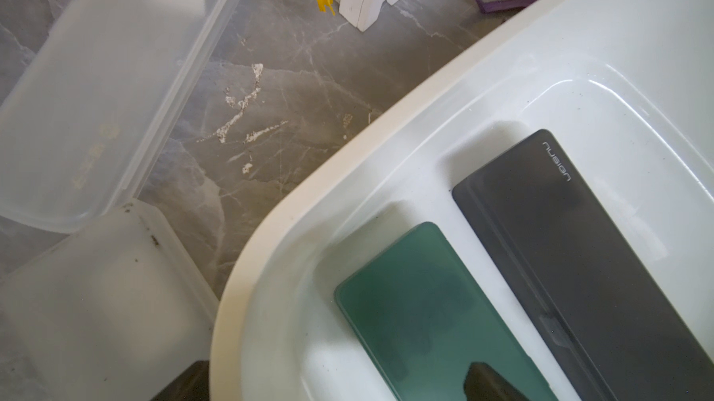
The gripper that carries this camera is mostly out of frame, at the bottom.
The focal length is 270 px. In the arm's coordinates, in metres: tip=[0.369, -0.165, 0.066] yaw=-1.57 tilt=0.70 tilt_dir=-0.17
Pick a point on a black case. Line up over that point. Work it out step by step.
Black case: at (638, 368)
Spot straight below the gripper: (321, 344)
Gap right in the picture ~ 0.180 m
Gap up in the picture ~ -0.015 m
Picture right, in the arm's axes = (cos(yaw), sin(yaw)) = (cos(-1.57), sin(-1.57)) = (0.001, -1.000)
Picture up, in the arm's axes = (-sin(yaw), cos(yaw)) = (1.000, 0.001)
Move = gap right * picture right + gap up * picture up = 0.180 * (0.001, -1.000) + (-0.015) * (1.000, 0.001) = (-0.015, -0.180) m
Goal = tip + move = (0.369, -0.165) + (-0.015, -0.180) = (0.354, -0.345) m
Distance to move = sqrt((-0.015)**2 + (-0.180)**2) = 0.181 m
Lined up before the move (within 0.02 m)? 0.181 >= 0.02, so no
